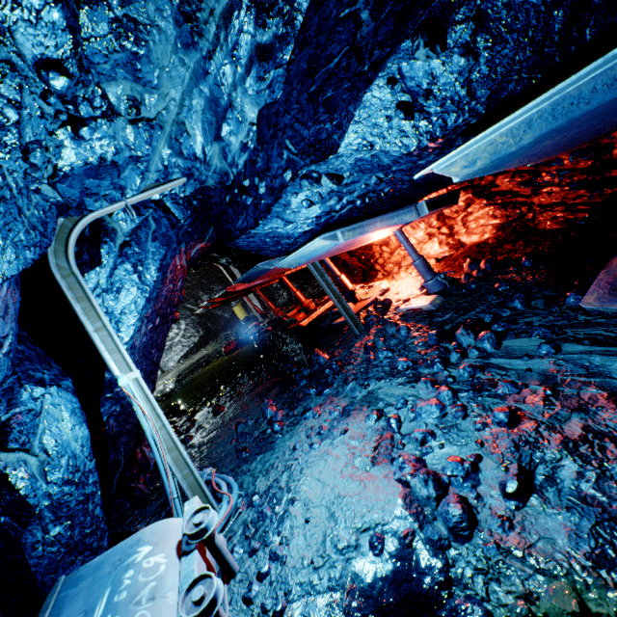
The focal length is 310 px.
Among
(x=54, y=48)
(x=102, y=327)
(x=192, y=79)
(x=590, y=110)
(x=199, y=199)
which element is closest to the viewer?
(x=590, y=110)

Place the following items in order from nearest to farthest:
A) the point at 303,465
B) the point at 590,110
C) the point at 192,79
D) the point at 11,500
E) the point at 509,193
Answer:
the point at 590,110
the point at 11,500
the point at 192,79
the point at 303,465
the point at 509,193

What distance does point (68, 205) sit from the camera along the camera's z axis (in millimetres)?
3027

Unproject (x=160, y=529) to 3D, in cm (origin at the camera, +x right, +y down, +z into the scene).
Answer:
(-131, 196, 273)

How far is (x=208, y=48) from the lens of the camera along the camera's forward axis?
256cm

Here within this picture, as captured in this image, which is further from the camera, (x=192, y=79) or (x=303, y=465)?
(x=303, y=465)

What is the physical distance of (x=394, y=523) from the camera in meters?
2.46

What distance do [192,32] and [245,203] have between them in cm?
165

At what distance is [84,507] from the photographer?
2873 millimetres

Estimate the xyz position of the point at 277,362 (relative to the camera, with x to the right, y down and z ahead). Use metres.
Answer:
(-0.81, 1.42, 8.02)

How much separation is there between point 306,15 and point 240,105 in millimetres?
936

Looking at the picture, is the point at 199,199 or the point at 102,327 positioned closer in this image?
the point at 102,327

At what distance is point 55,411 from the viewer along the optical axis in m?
2.89

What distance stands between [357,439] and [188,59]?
13.5 ft

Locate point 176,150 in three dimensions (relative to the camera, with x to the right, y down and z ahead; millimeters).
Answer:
(-1432, -1715, 3357)

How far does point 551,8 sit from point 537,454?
2.77 meters

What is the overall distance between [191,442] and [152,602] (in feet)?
14.5

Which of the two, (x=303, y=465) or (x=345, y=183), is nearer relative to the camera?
(x=345, y=183)

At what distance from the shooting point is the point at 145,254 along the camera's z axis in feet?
12.4

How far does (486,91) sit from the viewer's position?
1.95 m

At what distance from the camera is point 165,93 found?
2877 mm

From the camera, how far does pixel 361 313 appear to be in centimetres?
684

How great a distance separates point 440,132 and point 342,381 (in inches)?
146
